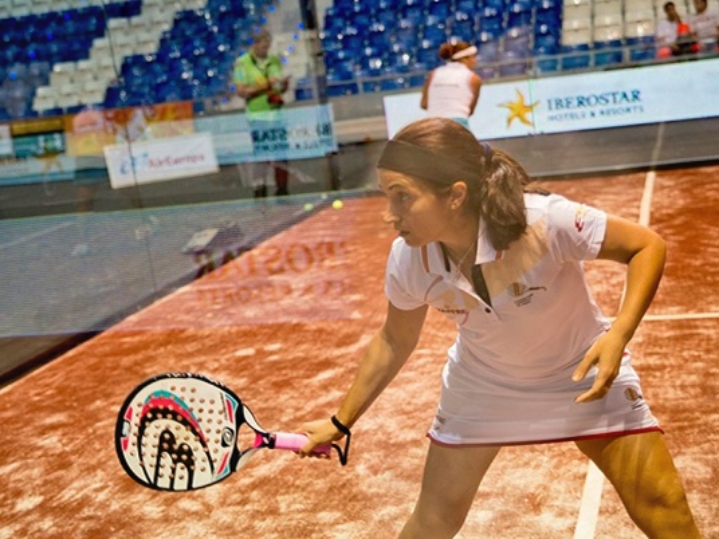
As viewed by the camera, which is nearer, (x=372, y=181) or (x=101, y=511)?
(x=101, y=511)

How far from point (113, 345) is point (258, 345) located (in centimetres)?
110

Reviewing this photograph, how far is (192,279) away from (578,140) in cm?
471

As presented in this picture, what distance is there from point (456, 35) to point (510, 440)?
10567mm

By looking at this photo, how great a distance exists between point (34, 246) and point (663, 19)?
682 cm

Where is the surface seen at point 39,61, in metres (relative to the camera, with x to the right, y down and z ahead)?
(-3.19, -2.08, 10.49)

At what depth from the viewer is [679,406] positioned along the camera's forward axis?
166 inches

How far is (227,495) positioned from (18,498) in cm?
92

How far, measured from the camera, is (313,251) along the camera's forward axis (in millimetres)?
8721

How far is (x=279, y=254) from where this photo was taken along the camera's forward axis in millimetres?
8894

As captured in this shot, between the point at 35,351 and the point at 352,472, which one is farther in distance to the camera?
the point at 35,351

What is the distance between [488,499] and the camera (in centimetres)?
359

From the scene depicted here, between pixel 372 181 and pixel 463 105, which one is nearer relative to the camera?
pixel 463 105

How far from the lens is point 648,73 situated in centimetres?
1079

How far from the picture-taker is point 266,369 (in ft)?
18.2

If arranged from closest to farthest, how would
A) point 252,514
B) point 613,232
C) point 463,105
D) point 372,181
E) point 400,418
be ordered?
point 613,232, point 252,514, point 400,418, point 463,105, point 372,181

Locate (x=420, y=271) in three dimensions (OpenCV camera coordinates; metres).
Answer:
(0.14, 0.00, 2.34)

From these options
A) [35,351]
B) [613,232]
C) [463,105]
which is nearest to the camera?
[613,232]

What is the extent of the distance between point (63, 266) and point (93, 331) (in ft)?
5.38

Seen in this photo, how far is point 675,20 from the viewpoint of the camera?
36.2ft

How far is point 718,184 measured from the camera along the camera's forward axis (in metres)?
9.23

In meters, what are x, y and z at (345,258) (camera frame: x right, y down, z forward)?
(-0.11, -0.09, 8.16)

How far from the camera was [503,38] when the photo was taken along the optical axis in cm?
1200
